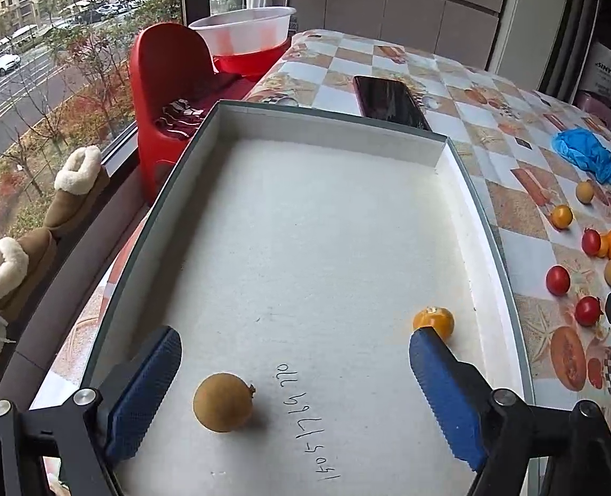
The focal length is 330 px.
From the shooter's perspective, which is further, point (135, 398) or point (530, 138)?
point (530, 138)

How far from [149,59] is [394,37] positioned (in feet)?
3.993

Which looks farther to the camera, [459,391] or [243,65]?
[243,65]

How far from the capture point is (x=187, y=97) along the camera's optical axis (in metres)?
0.836

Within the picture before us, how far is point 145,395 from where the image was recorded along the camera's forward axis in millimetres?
78

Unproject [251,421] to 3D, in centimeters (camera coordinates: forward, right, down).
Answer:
(13.8, -2.5, 8.2)

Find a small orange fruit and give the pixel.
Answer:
[434,321]

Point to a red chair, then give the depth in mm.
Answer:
[164,91], 753 mm

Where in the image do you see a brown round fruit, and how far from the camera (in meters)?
[223, 402], 0.121 meters

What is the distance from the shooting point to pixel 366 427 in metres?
0.141

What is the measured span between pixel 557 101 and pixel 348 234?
72.8cm

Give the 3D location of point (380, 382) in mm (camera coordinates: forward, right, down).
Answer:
(157, 39, 70)

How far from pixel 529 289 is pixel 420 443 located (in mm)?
149

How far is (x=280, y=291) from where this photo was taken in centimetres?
18.6

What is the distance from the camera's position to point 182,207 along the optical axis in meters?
0.208

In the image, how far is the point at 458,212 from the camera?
0.236 metres

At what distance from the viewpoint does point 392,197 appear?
0.250 metres

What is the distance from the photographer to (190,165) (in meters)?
0.214

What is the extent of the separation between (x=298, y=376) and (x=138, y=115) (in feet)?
2.764

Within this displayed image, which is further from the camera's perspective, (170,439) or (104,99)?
(104,99)

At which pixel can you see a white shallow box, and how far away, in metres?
(477, 218), 0.208 metres

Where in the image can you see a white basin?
(244, 30)
